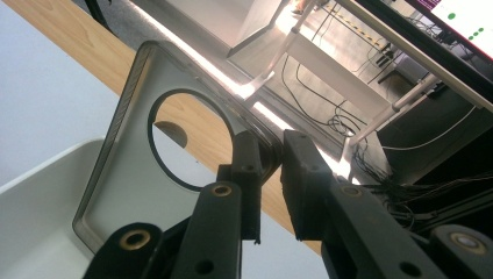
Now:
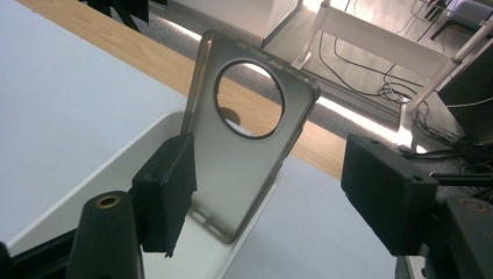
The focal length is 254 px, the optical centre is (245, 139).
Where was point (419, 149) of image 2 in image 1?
[354, 181]
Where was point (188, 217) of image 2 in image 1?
hidden
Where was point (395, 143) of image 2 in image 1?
[335, 173]
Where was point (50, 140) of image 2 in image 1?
out of view
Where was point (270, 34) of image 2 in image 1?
[238, 44]
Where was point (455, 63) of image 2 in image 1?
[394, 110]
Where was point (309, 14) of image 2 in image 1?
[280, 34]
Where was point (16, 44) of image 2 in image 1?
out of view
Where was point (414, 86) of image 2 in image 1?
[359, 122]
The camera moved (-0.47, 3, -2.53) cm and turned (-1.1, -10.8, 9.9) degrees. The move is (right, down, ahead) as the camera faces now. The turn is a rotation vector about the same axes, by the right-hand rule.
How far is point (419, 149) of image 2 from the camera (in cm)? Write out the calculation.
In image 1: (354, 181)
Lens distortion: small
Without the rotation = (354, 181) rotated by (1.1, 10.8, -9.9) degrees = (422, 155)
Disparity in y = 155 - 149 = 6 px, too small to triangulate
Estimated depth ≈ 136.9 cm
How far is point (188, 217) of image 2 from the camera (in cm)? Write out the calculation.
In image 1: hidden, so can't triangulate
Estimated depth ≈ 23.7 cm
